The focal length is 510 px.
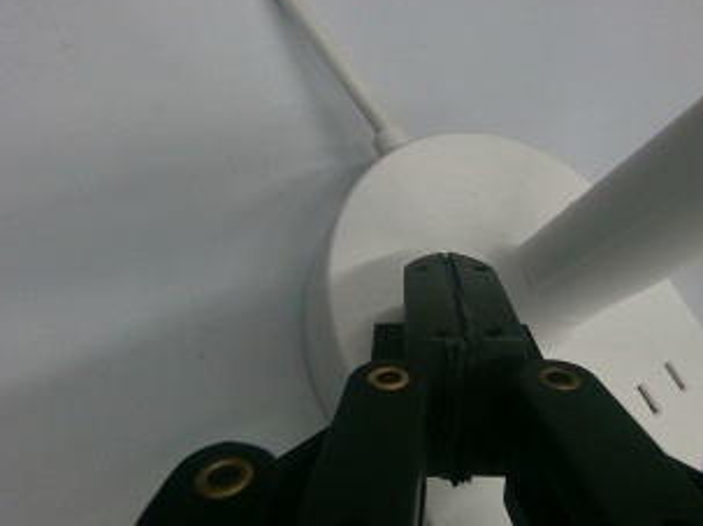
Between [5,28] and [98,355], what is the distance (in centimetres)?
9.7

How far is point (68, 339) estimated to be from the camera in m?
0.12

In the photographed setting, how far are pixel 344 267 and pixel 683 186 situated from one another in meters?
0.07

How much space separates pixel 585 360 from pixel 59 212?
133 millimetres

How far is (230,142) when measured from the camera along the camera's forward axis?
0.15m

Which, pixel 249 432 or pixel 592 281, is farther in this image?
pixel 249 432

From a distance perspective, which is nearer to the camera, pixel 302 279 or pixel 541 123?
pixel 302 279

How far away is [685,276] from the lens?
0.18m

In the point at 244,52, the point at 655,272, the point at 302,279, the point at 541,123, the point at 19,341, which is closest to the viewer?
the point at 655,272

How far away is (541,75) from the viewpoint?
0.682 feet

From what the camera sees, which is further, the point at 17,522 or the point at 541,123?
the point at 541,123

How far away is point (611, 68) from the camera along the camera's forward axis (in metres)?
0.23

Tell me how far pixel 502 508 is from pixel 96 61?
154 millimetres

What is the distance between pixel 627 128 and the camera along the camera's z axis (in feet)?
0.69

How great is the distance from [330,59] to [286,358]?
0.318ft

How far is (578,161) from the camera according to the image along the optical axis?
19.3 centimetres

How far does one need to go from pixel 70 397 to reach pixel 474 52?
7.15 inches

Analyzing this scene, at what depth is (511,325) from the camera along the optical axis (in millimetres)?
75

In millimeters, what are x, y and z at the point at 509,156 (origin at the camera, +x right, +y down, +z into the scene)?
(44, -30, 137)

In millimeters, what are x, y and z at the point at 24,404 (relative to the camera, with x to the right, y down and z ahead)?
(-68, 30, 111)

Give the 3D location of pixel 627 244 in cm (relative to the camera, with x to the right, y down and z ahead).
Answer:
(4.7, -0.3, 8.1)

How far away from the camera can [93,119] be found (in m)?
0.14

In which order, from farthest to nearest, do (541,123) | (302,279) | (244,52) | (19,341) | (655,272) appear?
1. (541,123)
2. (244,52)
3. (302,279)
4. (19,341)
5. (655,272)
